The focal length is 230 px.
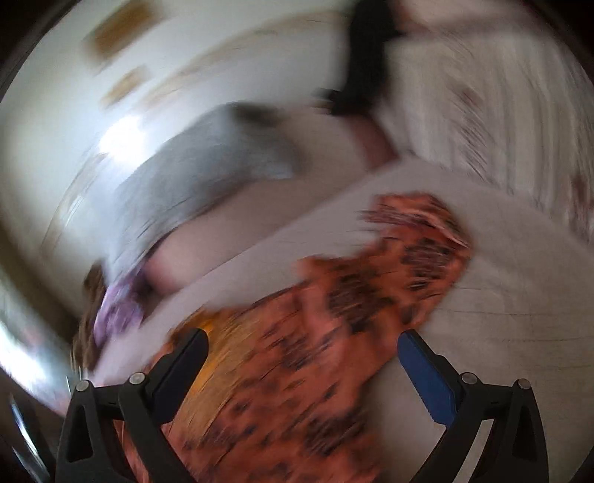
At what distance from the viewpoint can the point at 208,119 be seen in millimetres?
554

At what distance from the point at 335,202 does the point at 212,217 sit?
30.4 centimetres

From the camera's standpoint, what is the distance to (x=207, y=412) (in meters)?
0.20

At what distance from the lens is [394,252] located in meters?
0.28

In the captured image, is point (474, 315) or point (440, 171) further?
point (440, 171)

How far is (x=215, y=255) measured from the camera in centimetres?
57.5

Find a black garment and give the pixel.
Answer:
(364, 55)

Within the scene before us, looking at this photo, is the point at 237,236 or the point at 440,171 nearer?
the point at 440,171

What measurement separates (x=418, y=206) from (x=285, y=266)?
0.25 meters

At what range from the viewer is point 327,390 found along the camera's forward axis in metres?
0.18

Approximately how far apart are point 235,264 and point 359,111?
0.52 metres

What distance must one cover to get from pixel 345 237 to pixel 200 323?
0.29 metres

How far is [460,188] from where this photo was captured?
0.30m

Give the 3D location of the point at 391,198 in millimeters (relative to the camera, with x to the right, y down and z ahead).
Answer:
(159, -109, 369)

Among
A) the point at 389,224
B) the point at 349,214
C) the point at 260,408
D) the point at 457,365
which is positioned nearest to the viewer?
the point at 457,365

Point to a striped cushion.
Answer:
(501, 111)

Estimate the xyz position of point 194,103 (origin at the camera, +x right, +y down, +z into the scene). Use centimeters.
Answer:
(-38.4, -56.3, 60.4)

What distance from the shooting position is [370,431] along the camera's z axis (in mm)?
145

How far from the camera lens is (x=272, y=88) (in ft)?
2.09
